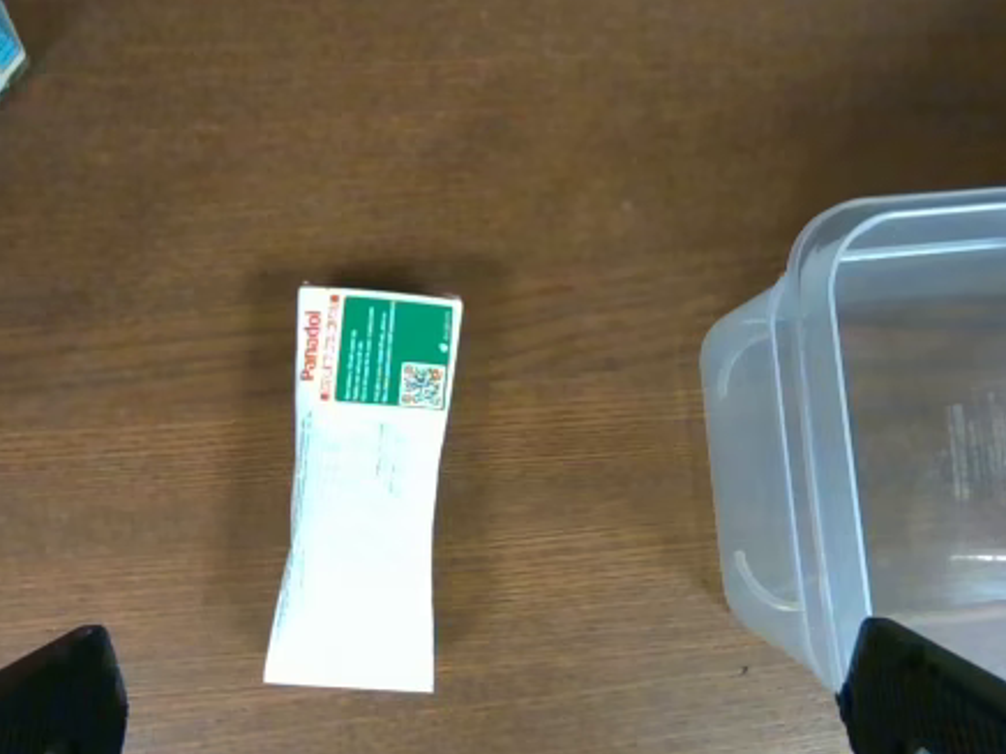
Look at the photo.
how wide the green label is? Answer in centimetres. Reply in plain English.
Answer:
Probably around 3.2 centimeters.
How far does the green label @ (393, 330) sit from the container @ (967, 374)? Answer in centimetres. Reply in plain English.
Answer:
I'd say 21.1 centimeters.
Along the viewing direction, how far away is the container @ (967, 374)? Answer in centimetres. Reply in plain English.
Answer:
Close to 27.5 centimeters.
